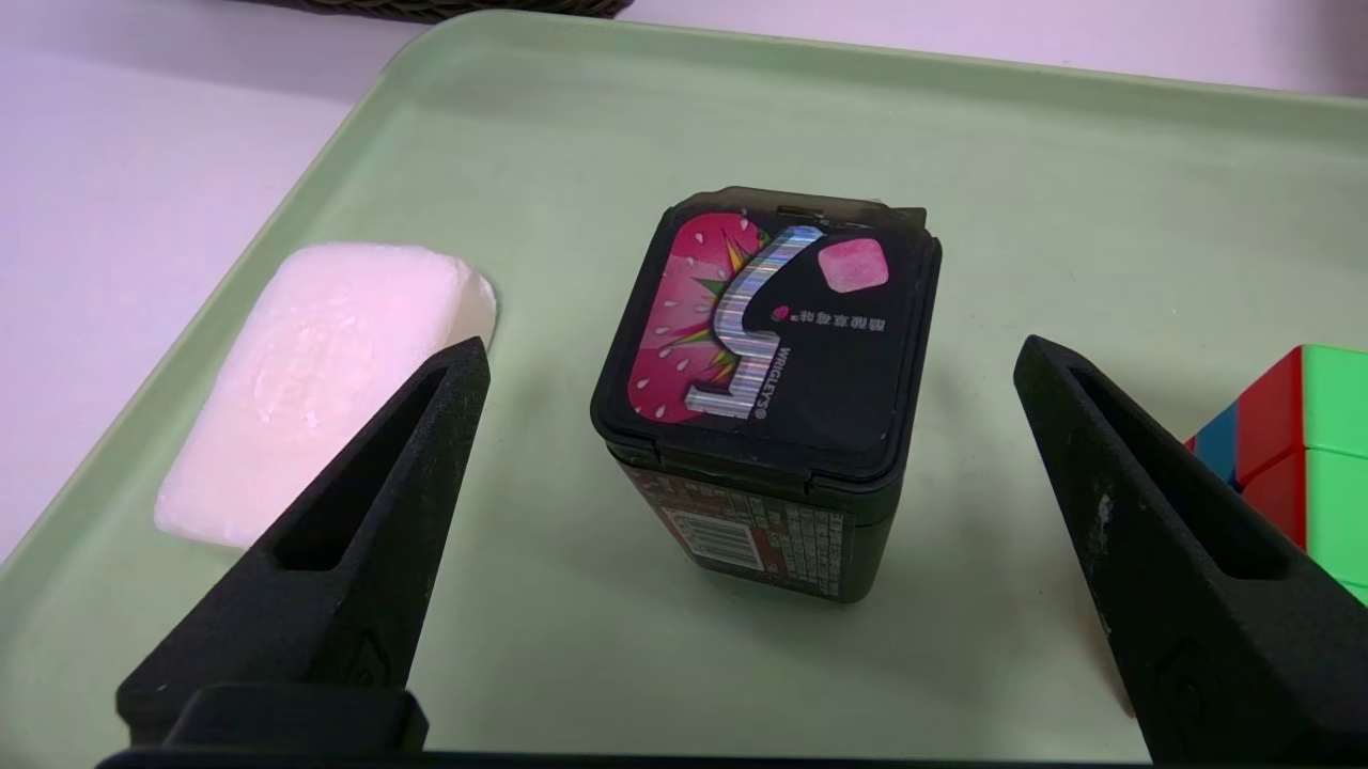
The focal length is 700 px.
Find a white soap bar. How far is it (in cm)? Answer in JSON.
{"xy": [363, 305], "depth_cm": 17.9}
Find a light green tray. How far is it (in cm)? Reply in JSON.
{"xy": [1147, 204], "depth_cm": 18.6}
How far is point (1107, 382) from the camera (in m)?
0.101
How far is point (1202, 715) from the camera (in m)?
0.071
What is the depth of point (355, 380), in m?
0.169
